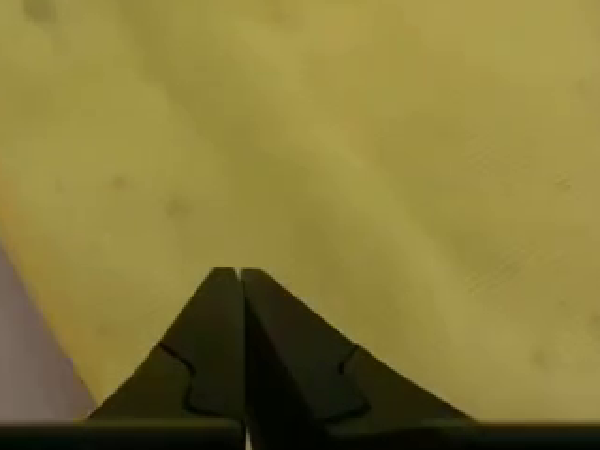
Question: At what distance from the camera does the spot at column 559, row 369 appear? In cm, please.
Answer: 14.9 centimetres

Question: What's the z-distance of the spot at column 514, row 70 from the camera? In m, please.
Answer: 0.159 metres

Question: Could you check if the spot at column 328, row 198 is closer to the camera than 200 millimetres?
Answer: Yes

